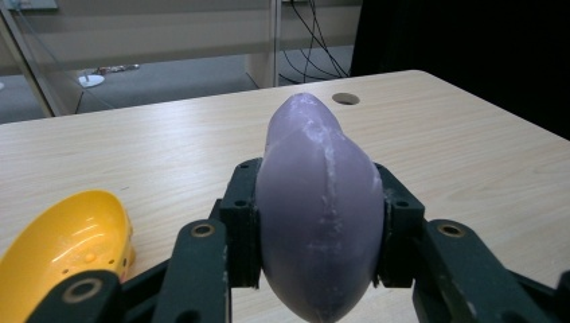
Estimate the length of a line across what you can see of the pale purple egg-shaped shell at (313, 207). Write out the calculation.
True size ≈ 3.2 cm
Edge pixels: (257, 207), (383, 207)
Size in the image = 383 - 257 = 126 px
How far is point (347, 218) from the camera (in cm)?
6.5
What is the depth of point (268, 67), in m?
2.039
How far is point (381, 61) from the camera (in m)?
1.601
